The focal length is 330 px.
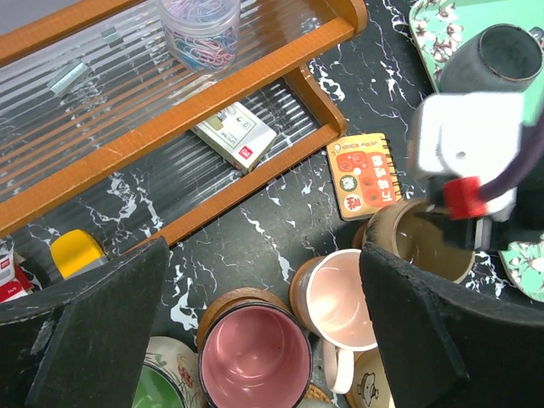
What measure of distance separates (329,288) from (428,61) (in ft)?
1.207

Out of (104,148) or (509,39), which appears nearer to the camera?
(104,148)

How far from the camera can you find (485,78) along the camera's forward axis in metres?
0.383

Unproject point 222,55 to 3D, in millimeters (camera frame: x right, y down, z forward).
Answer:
(-34, -118, 260)

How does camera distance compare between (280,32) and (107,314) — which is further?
(280,32)

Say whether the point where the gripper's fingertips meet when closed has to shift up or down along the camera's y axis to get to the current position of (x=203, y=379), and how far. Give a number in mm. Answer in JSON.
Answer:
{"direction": "down", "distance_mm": 108}

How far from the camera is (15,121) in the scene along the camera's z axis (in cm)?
25.2

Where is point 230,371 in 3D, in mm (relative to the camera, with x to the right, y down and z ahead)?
(-36, 169, 340)

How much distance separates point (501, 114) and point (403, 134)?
0.308m

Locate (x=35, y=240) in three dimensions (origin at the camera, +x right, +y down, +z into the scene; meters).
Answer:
(-0.262, 0.039, 0.375)

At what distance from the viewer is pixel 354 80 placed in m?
0.465

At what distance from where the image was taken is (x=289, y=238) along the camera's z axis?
40.2 cm

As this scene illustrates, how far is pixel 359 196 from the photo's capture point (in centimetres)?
41.1

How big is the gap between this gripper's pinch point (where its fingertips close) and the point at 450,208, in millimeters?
94

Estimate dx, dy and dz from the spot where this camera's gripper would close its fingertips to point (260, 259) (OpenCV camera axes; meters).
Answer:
(-0.004, 0.044, 0.244)

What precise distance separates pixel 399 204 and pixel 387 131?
0.504 ft

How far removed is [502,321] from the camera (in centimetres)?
6.0

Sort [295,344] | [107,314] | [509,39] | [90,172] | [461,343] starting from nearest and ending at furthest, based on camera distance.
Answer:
[461,343], [107,314], [90,172], [295,344], [509,39]

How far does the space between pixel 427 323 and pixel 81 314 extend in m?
0.087

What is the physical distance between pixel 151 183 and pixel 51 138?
156 millimetres

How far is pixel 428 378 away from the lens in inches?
3.33

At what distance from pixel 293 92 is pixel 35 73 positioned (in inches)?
11.57

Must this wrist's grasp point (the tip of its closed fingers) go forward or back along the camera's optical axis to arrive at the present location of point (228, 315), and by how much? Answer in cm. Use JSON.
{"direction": "forward", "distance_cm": 10.5}

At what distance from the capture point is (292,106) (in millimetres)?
444

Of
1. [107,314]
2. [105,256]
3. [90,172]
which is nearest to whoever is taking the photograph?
[107,314]

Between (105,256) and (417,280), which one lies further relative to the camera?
(105,256)

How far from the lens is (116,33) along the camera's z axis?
0.269 m
